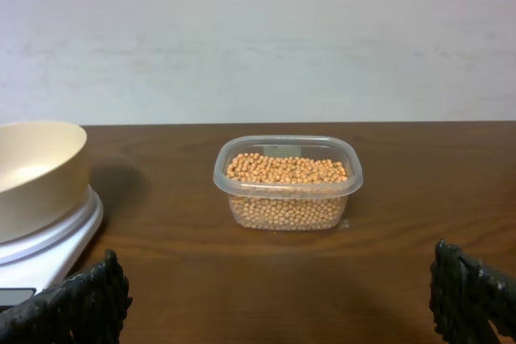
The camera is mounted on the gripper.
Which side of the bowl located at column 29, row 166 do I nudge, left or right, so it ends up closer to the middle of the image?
Left
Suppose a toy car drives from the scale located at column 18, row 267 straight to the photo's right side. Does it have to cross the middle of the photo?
Yes
